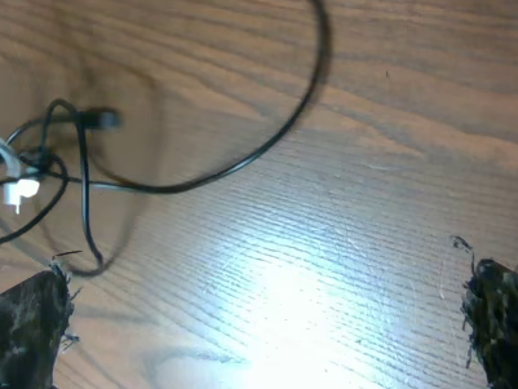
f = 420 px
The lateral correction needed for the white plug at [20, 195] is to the left.
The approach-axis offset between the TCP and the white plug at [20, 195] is 27.1 cm.
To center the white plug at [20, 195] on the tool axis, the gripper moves 22.4 cm left and 12.6 cm down.
